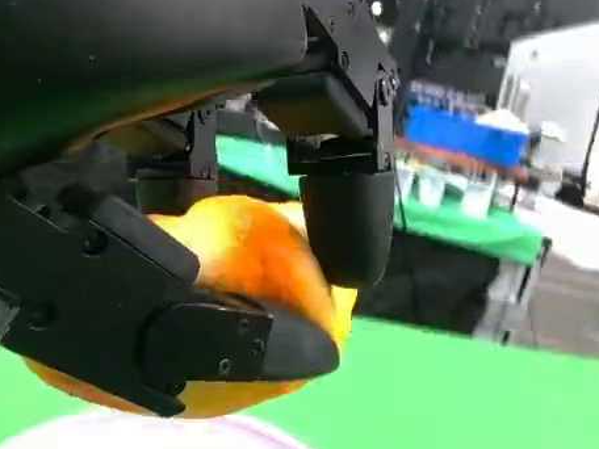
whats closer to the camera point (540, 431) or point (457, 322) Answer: point (540, 431)
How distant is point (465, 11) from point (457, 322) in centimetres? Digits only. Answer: 170.9
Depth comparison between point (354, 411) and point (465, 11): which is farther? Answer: point (465, 11)
